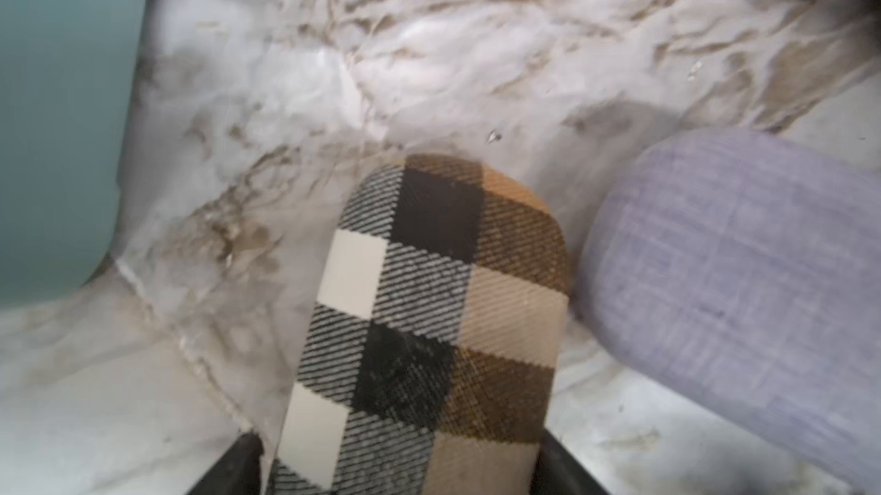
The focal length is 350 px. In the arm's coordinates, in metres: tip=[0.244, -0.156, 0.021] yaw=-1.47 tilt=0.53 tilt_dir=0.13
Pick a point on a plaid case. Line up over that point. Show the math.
Plaid case: at (403, 466)
Going straight down, the gripper lands at: (391, 448)
Gap right in the image ≈ 0.003 m
Gap up in the image ≈ 0.008 m, ignoring height (the point only appears below the landing spot because of the viewpoint)
Image right, in the arm's axes = (cos(yaw), sin(yaw)) = (cos(-1.47), sin(-1.47)) = (0.101, -0.995)
Image up, in the arm's axes = (-sin(yaw), cos(yaw)) = (0.995, 0.101)
Move = gap right × image right + gap up × image up = 0.003 × (0.101, -0.995) + 0.008 × (0.995, 0.101) = (0.008, -0.002) m
Target = tip + move = (0.244, -0.156) + (0.008, -0.002) = (0.252, -0.158) m
Distance to move = √(0.008² + (-0.002)²) = 0.008 m
Lined up before moving (within 0.02 m)? 0.008 < 0.02, so yes
